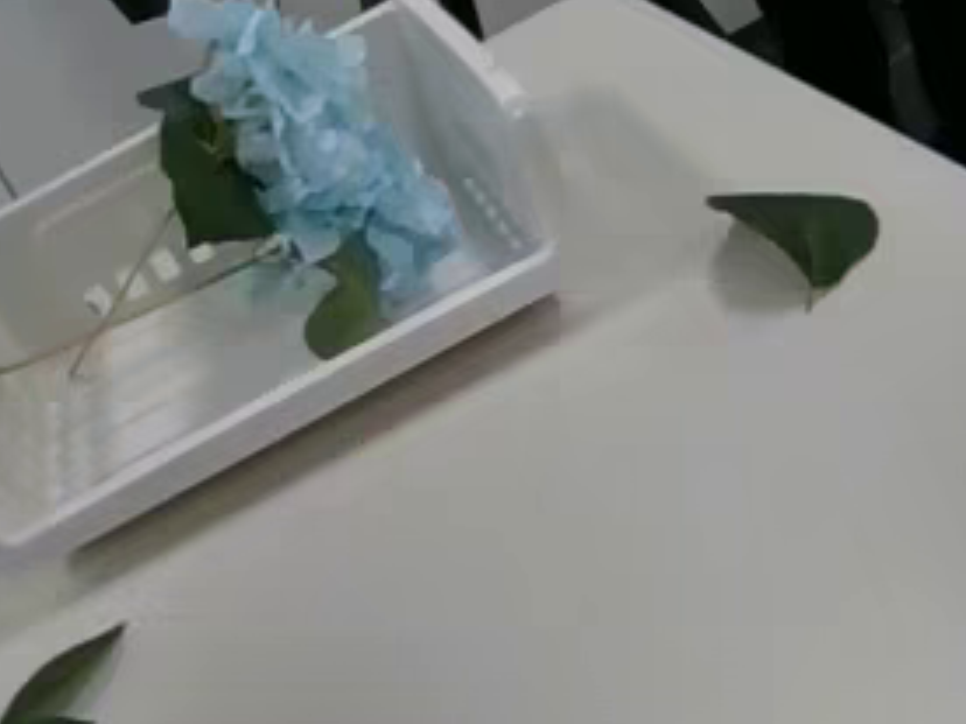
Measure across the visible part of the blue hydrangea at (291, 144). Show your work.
Actual size ≈ 8.5 cm
Endpoints: (247, 172), (369, 96)
Size in the image = sqrt((369 - 247)^2 + (172 - 96)^2) = 144 px
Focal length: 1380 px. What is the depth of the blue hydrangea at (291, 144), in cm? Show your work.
Depth = focal length * actual size / size in the image = 1380 * 8.5 / 144 = 81.5 cm
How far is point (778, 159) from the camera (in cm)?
79.1
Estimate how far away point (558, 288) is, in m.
0.732
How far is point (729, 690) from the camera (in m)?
0.506
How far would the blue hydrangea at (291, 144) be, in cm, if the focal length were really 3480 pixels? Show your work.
Depth = focal length * actual size / size in the image = 3480 * 8.5 / 144 = 205.4 cm
